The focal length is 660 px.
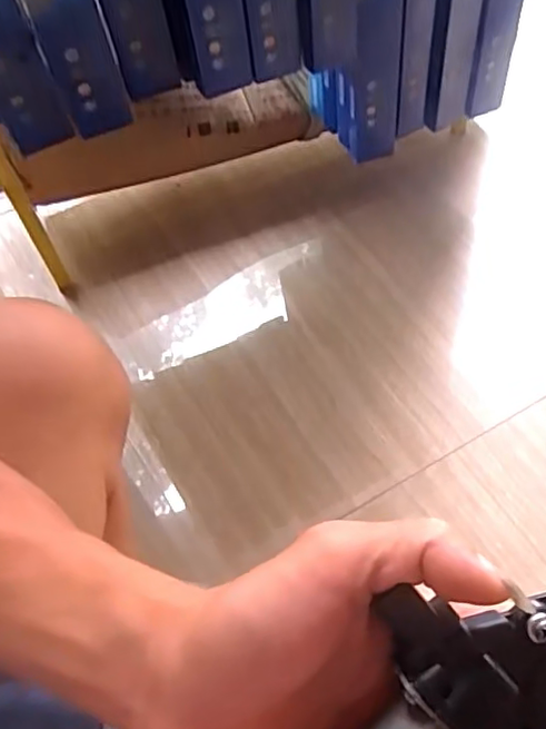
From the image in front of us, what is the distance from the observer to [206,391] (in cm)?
87.9

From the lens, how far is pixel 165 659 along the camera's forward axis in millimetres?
201

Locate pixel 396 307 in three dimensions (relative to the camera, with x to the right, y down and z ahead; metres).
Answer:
(0.180, -0.067, 0.926)

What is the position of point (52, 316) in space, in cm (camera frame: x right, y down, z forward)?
(-10.4, -1.7, 37.3)

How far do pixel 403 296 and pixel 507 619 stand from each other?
76.5cm

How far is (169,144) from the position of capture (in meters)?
0.974

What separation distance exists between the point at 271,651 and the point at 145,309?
82.1cm

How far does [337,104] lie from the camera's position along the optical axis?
0.930m

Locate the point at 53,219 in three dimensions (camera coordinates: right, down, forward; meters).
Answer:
(-0.299, -0.188, 1.112)

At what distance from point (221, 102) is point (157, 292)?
256 millimetres

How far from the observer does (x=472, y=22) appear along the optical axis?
85.1 cm

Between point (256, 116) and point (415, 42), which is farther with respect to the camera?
point (256, 116)

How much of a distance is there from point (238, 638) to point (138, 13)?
2.153 ft

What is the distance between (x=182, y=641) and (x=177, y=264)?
820 millimetres

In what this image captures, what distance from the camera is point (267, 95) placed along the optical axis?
0.977 meters

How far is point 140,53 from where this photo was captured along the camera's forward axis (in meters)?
0.734

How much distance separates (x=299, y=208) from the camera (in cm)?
112.0

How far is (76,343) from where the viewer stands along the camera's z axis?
0.367 meters

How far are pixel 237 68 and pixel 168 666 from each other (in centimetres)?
66.9
